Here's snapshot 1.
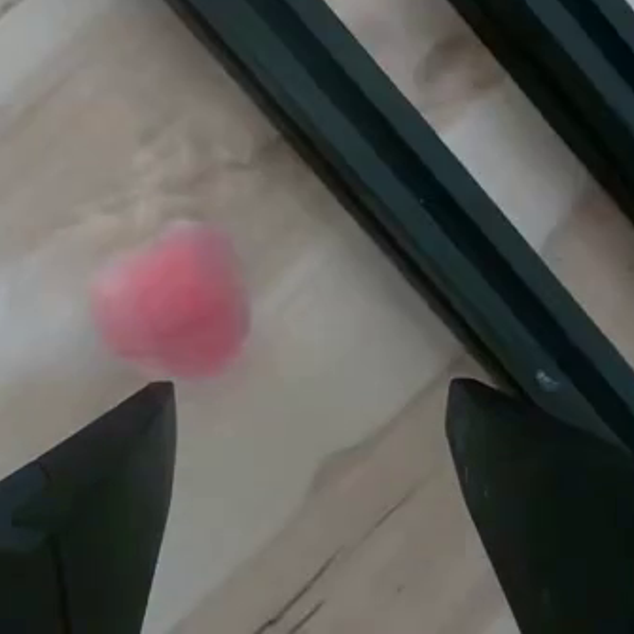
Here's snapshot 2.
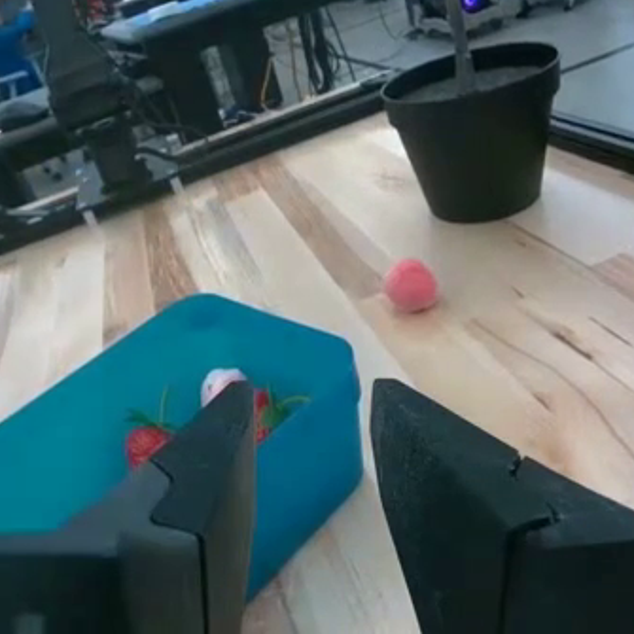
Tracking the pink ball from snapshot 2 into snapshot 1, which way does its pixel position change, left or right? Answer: left
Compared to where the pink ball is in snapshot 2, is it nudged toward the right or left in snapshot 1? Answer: left
